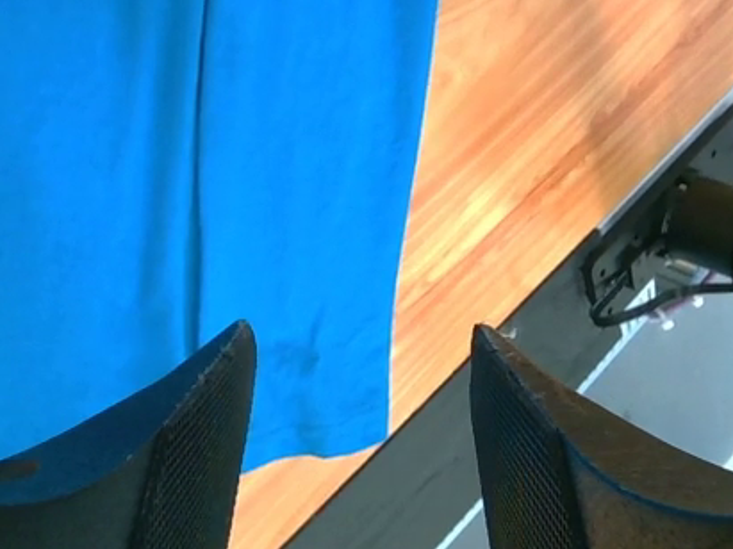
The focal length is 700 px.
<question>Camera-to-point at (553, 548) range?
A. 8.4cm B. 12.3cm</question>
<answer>A</answer>
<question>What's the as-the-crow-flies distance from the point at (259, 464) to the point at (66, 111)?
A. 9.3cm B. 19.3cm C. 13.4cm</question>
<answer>B</answer>
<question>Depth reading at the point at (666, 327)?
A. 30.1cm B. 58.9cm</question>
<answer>B</answer>
